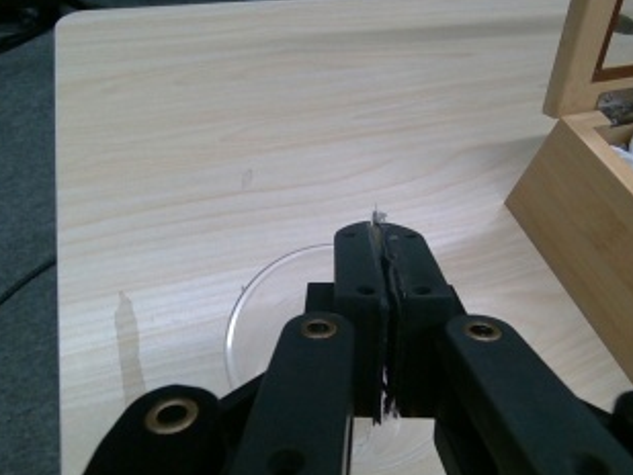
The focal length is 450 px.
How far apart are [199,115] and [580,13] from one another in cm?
24.3

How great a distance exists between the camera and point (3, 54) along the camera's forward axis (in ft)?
4.468

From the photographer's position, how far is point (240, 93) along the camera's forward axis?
1.125ft

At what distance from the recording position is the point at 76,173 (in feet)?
0.938

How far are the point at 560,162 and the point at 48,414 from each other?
89.4 cm

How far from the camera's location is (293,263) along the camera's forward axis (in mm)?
257

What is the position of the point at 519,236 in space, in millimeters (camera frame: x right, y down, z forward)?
(132, -1, 281)

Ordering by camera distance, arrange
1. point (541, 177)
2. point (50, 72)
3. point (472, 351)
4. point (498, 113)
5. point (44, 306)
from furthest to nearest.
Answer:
point (50, 72)
point (44, 306)
point (498, 113)
point (541, 177)
point (472, 351)

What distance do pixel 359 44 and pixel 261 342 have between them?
291 mm

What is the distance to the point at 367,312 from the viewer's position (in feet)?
0.267

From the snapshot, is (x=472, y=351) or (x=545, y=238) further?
(x=545, y=238)

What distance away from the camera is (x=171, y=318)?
0.764ft

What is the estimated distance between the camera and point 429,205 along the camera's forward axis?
0.290 m

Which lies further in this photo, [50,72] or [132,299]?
[50,72]

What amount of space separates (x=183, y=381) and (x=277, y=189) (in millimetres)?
130

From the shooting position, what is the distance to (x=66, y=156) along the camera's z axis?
293 millimetres

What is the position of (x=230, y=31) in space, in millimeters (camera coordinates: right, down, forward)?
(-74, -179, 391)

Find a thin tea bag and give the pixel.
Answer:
(377, 216)
